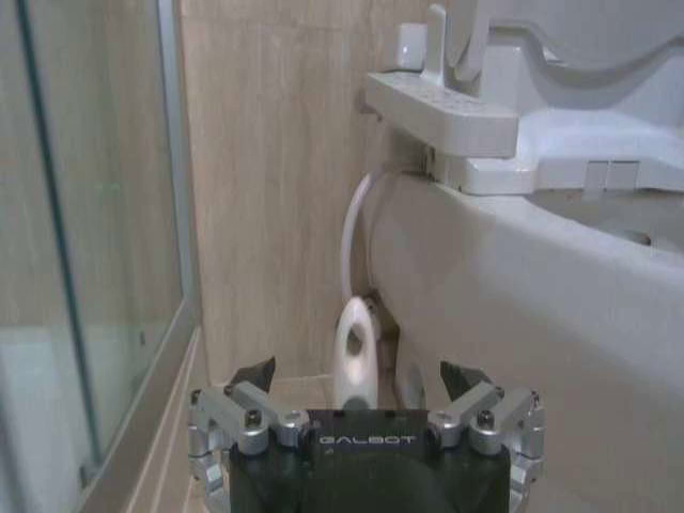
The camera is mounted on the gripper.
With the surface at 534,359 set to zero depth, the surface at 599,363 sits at -47 mm.
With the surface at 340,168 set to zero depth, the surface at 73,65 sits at -315 mm.
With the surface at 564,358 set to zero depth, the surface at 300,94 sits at 389 mm.
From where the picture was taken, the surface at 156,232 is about 633 mm away.
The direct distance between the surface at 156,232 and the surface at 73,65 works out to 268 mm.
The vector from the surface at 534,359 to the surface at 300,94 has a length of 543 mm.
